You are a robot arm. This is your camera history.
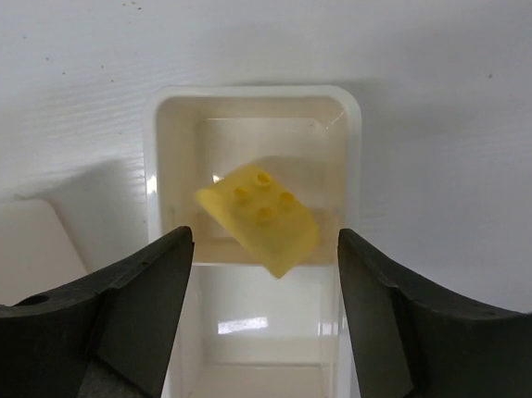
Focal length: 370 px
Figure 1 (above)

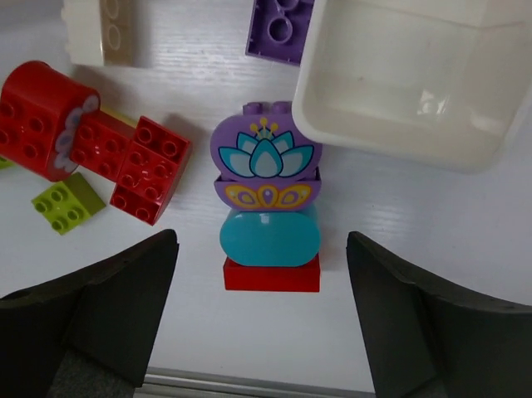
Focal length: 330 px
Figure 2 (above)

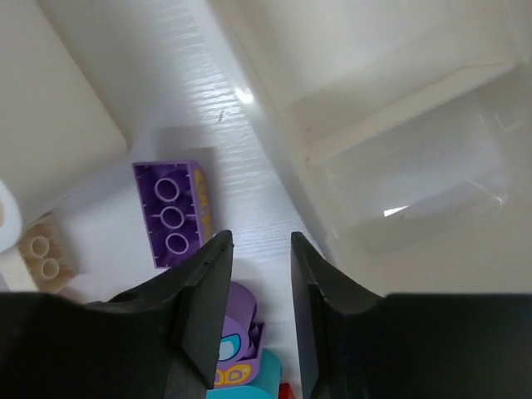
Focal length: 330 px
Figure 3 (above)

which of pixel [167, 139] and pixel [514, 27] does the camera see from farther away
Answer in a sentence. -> Checking pixel [167, 139] against pixel [514, 27], the farther from the camera turns out to be pixel [167, 139].
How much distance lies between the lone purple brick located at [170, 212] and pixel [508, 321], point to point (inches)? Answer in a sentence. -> Between the lone purple brick located at [170, 212] and pixel [508, 321], the distance is 6.6 in.
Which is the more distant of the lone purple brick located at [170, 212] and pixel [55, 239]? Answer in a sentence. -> When the lone purple brick located at [170, 212] and pixel [55, 239] are compared by camera distance, the farther is pixel [55, 239].
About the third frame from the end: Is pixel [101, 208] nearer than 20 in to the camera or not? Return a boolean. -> True
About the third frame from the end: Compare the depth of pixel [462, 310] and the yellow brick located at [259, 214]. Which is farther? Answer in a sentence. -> Between pixel [462, 310] and the yellow brick located at [259, 214], the one lying at greater depth is the yellow brick located at [259, 214].
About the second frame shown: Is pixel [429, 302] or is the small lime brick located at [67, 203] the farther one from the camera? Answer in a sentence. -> Of pixel [429, 302] and the small lime brick located at [67, 203], the more remote from the camera is the small lime brick located at [67, 203].
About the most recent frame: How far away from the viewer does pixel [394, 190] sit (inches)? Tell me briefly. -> Pixel [394, 190] is at a depth of 7.0 in.
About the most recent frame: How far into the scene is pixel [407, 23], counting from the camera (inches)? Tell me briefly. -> Measured from the camera, pixel [407, 23] is 5.8 in away.
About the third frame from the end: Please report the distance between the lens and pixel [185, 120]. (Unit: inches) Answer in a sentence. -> Seen from the camera, pixel [185, 120] lies at a depth of 7.9 in.
